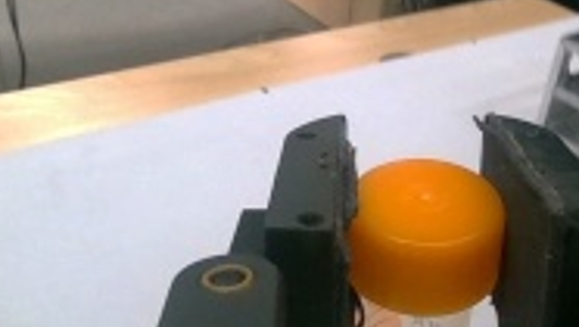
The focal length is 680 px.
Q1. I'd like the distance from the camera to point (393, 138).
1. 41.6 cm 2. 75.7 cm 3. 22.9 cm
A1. 1. 41.6 cm

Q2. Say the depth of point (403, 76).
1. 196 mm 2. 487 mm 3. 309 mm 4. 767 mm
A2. 2. 487 mm

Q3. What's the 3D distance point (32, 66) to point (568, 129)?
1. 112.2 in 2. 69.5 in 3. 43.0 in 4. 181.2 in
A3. 2. 69.5 in

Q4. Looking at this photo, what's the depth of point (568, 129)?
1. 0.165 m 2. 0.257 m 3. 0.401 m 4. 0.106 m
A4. 3. 0.401 m

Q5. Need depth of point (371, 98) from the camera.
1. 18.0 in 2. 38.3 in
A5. 1. 18.0 in

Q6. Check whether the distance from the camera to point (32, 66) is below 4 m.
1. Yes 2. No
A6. 1. Yes

